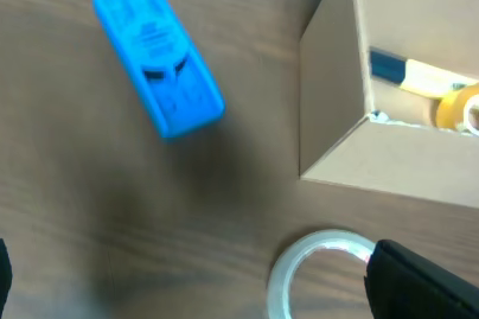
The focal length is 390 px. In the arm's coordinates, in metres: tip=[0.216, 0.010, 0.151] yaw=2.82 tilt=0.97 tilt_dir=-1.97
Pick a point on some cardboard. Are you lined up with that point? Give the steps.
Cardboard: at (455, 5)
Going straight down, the gripper lands at: (152, 306)
Error right in the image ≈ 0.219 m
Error up in the image ≈ 0.208 m
Image right, in the arm's axes = (cos(yaw), sin(yaw)) = (cos(2.82), sin(2.82)) = (-0.949, 0.316)
Image up, in the arm's axes = (-sin(yaw), cos(yaw)) = (-0.316, -0.949)
Move = error right × image right + error up × image up = 0.219 × (-0.949, 0.316) + 0.208 × (-0.316, -0.949) = (-0.274, -0.128) m
New position = tip + move = (0.216, 0.010) + (-0.274, -0.128) = (-0.058, -0.118) m
Length of the move = √((-0.274)² + (-0.128)²) = 0.302 m
Lined up (within 0.02 m)? 0.302 ≥ 0.02, so no
